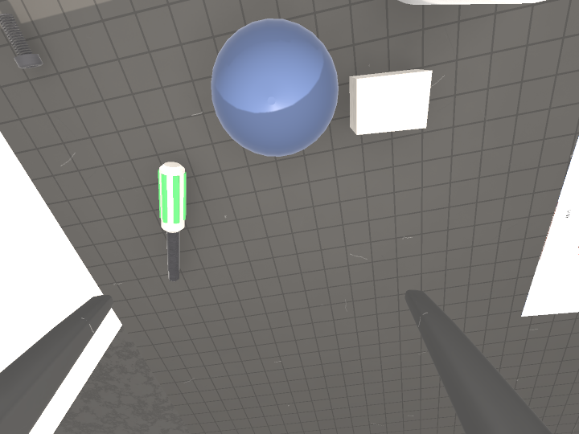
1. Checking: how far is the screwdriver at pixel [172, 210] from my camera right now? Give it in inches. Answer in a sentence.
In this image, the depth of the screwdriver at pixel [172, 210] is roughly 8 inches.
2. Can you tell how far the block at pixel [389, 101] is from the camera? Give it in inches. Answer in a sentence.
The block at pixel [389, 101] has a depth from the camera of 7 inches.
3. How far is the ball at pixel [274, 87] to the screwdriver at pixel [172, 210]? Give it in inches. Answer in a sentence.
The ball at pixel [274, 87] and the screwdriver at pixel [172, 210] are 5 inches apart.
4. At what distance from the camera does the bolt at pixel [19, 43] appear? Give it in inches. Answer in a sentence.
The distance between the lens and the bolt at pixel [19, 43] is 7 inches.
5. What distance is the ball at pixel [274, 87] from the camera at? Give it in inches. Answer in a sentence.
The ball at pixel [274, 87] sits 5 inches from the camera.
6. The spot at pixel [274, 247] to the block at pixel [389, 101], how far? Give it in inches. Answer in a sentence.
The actual distance between the spot at pixel [274, 247] and the block at pixel [389, 101] is close to 5 inches.
